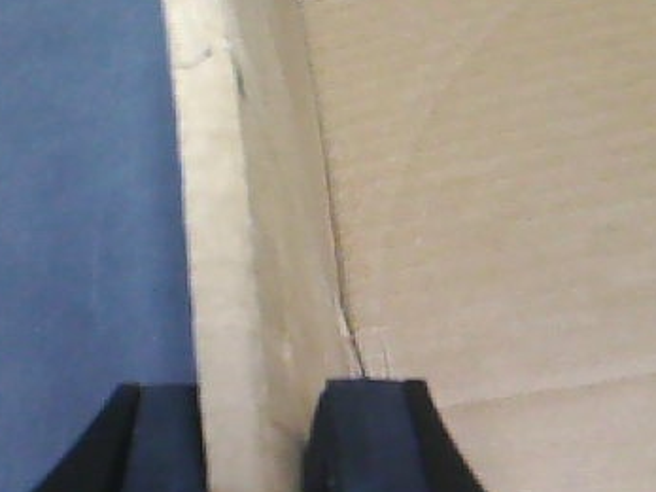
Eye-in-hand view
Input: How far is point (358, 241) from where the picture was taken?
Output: 12in
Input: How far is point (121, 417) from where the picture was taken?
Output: 4in
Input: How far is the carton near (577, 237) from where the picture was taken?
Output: 12in
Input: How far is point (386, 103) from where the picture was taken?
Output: 12in
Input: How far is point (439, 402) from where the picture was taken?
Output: 11in
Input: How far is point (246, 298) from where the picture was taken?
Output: 4in
